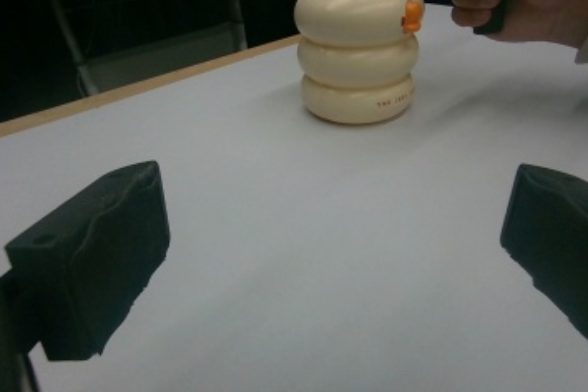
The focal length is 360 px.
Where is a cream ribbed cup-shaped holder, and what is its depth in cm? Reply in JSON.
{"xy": [359, 45], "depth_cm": 27.4}
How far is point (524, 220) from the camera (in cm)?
8.2
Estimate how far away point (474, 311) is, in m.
0.167
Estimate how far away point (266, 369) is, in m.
0.151
